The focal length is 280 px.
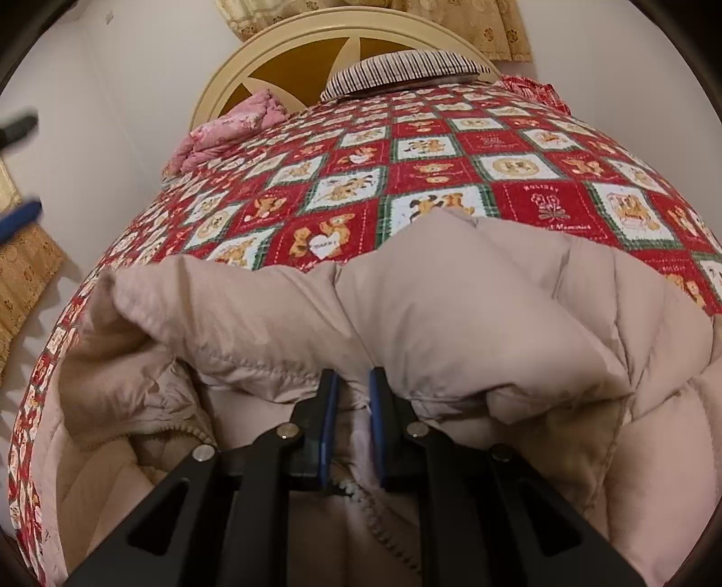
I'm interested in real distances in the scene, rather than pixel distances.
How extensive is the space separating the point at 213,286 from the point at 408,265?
0.097 metres

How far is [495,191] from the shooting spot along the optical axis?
0.654ft

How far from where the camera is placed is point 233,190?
0.407m

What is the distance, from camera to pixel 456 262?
0.345 ft

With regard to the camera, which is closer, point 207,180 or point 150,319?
point 150,319

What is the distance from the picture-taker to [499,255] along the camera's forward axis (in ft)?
0.338

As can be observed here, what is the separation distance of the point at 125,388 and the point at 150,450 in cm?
3.5

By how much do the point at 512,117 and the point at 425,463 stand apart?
1.781 ft

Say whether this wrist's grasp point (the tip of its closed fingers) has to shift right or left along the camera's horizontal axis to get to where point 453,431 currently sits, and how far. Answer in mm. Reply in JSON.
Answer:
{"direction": "right", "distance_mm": 36}

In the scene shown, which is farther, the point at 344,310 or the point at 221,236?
the point at 221,236

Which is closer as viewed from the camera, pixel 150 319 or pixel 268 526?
pixel 268 526

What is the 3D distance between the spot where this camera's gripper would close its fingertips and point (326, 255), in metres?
0.102

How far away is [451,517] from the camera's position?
43 millimetres

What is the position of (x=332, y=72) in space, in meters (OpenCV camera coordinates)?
(-0.101, -1.095, 0.956)

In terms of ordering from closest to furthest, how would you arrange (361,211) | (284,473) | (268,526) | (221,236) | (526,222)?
1. (268,526)
2. (284,473)
3. (526,222)
4. (361,211)
5. (221,236)

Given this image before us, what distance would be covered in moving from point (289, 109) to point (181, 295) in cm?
142.6

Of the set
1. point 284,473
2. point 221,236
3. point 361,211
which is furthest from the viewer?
point 221,236

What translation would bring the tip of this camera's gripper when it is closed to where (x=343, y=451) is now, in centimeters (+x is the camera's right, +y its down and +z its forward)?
(-0.6, 2.5, -2.6)

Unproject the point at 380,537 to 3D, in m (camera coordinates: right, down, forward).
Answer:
(0.010, 0.093, 0.080)

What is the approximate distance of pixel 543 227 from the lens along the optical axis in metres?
0.160

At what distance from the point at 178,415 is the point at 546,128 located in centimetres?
55.1

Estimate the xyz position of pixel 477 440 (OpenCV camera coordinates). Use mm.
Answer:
(46, 51, 87)

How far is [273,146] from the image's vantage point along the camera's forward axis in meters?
0.567

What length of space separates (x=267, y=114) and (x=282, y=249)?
3.454ft

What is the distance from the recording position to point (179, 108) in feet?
3.604

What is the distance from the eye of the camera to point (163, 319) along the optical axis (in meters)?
0.113

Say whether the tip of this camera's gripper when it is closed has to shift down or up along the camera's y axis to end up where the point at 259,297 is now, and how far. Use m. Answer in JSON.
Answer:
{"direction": "up", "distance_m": 0.040}
